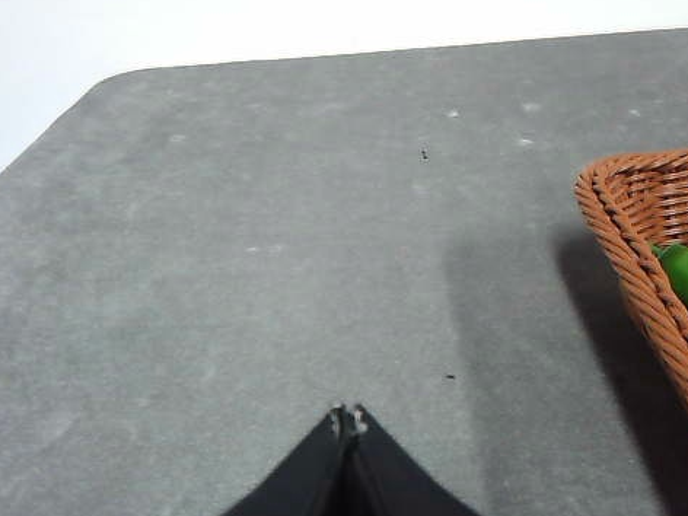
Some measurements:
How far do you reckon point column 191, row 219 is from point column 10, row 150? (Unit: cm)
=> 45.2 cm.
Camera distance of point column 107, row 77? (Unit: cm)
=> 75.9 cm.
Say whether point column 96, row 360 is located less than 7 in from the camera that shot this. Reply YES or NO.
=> NO.
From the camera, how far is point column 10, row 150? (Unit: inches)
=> 31.1 in.
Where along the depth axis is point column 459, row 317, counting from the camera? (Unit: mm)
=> 339 mm.
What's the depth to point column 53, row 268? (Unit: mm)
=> 412 mm.
